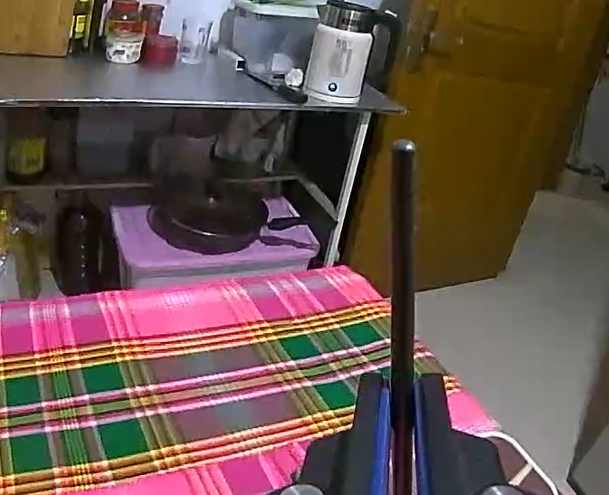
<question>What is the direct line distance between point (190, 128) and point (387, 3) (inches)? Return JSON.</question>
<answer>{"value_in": 30.7}</answer>
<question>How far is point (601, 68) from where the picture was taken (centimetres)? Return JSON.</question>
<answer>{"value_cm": 309.6}</answer>
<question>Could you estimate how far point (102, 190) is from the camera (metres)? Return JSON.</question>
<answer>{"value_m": 1.497}</answer>
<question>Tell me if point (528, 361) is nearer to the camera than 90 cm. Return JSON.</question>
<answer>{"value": false}</answer>
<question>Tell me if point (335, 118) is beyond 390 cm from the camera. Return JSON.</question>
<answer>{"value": false}</answer>
